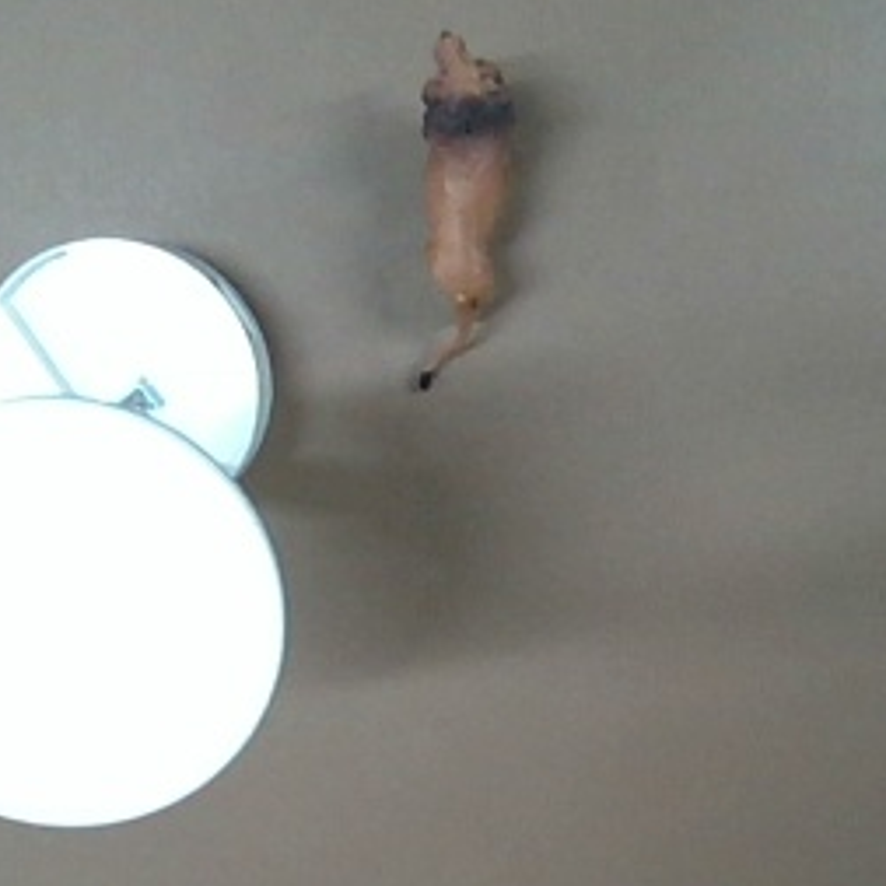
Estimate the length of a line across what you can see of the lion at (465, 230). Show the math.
True size ≈ 12.2 cm
Edge pixels: (464, 352), (468, 47)
Size in the image = √((468 - 464)² + (352 - 47)²) = 305 px
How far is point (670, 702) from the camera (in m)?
0.595
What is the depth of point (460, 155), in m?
0.482
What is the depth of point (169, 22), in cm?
53.6
